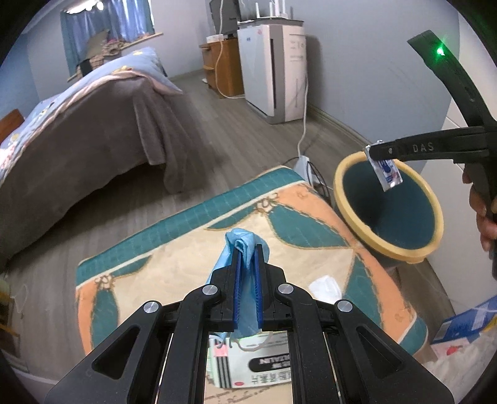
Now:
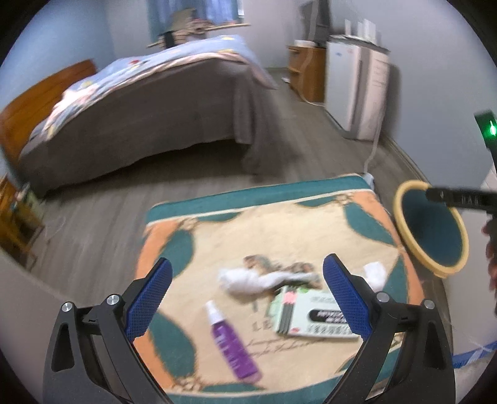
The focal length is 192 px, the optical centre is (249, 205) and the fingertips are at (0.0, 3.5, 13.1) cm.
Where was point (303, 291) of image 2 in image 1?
[234, 341]
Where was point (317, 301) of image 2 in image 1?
[255, 349]
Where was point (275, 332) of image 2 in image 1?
[219, 387]
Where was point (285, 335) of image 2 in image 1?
[231, 388]
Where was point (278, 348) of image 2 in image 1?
[231, 401]
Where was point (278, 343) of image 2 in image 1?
[229, 396]
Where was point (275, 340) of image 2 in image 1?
[223, 393]
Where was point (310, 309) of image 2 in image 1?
[249, 359]
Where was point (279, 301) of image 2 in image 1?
[210, 356]
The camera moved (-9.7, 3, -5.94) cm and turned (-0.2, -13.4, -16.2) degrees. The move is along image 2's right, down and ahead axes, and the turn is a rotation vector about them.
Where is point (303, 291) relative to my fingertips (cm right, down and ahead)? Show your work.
Match in image 1: (234, 341)
Lens distortion: too large to triangulate
Depth ≈ 25.0 cm
Right of the camera ≈ 7.9 cm
Down from the camera ≈ 12.5 cm
Offset = (right, down, depth) - fingertips = (7.9, 12.5, 25.0) - (0.0, 3.5, 13.1) = (7.9, 9.0, 11.9) cm
Would the fingertips close on that exact spot? no
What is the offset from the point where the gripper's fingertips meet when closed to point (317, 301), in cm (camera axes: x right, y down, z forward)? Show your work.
Match in image 1: (255, 349)
Lens distortion: too large to triangulate
Depth ≈ 23.5 cm
Right of the camera ≈ 9.7 cm
Down from the camera ≈ 13.7 cm
Offset = (right, down, depth) - fingertips = (9.7, 13.7, 23.5) - (0.0, 3.5, 13.1) = (9.7, 10.2, 10.4) cm
Would the fingertips close on that exact spot? no
